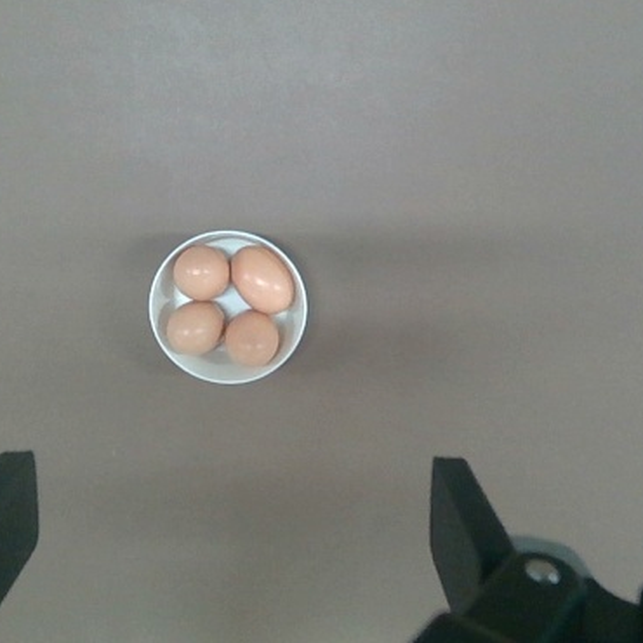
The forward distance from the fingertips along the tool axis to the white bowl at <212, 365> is 350 millimetres.
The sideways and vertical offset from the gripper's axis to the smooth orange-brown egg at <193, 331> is 54 millimetres left and 56 millimetres down.
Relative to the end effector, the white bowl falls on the left.
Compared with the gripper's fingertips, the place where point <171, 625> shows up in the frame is lower.
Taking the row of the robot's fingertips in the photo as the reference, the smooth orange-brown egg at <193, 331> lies above it.
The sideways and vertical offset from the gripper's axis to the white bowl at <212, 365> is 41 millimetres left and 88 millimetres down.
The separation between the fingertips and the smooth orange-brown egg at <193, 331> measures 345 millimetres.
